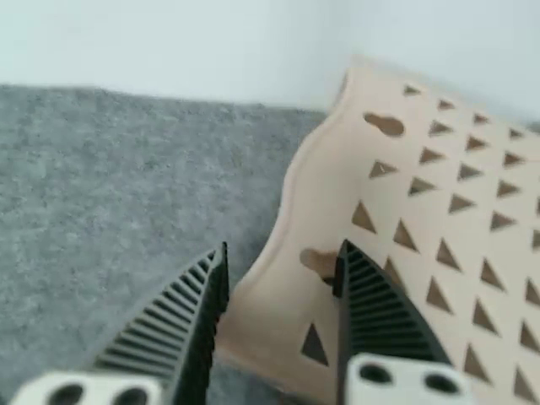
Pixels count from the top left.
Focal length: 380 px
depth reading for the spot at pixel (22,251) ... 7.3 inches.
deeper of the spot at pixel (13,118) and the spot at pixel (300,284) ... The spot at pixel (13,118).
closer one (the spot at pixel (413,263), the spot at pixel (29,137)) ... The spot at pixel (413,263).
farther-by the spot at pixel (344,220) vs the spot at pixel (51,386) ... 3.5 inches.
